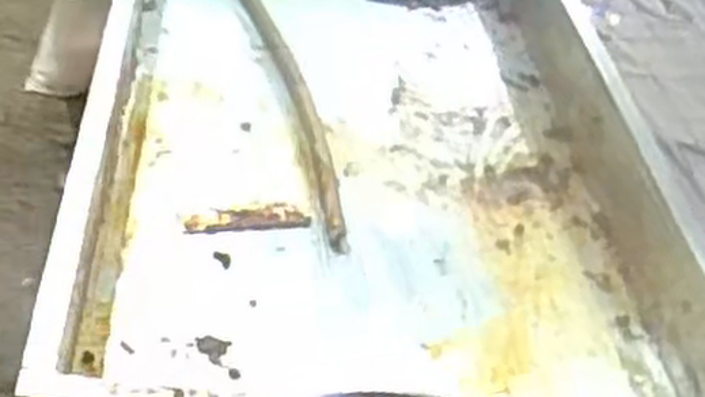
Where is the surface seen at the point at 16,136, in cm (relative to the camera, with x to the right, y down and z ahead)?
(-87.7, -16.2, 266.7)

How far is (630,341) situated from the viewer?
143.7 cm

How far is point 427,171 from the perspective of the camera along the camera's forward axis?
1.694 meters

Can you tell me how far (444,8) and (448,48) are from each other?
16.9cm

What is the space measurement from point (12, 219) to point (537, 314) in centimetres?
137.3

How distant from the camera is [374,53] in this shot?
6.648 ft

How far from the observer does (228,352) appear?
1.280 meters

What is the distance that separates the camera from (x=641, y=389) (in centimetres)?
137.2

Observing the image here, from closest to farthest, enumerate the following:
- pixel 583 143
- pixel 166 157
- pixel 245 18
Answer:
pixel 166 157 → pixel 583 143 → pixel 245 18

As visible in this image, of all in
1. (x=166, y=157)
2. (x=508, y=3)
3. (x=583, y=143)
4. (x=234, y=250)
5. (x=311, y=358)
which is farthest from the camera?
(x=508, y=3)

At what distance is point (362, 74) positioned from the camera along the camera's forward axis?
1952 mm

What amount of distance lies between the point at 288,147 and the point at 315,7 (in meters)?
0.554

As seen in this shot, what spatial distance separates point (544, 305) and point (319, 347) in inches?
13.49

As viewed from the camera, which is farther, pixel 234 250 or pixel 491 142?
pixel 491 142

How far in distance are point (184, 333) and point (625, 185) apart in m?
0.693

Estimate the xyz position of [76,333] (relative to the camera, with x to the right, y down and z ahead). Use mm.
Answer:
(-329, 162, 1229)

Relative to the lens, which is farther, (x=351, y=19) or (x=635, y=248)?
(x=351, y=19)

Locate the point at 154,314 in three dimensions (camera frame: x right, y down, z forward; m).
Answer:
(-0.248, 0.145, 1.293)

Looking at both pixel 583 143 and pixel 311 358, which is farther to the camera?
pixel 583 143

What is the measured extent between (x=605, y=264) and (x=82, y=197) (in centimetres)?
77.1

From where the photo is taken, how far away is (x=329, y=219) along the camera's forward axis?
1.525 meters

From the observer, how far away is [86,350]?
4.001 feet

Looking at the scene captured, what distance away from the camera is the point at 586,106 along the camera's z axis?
5.763 feet
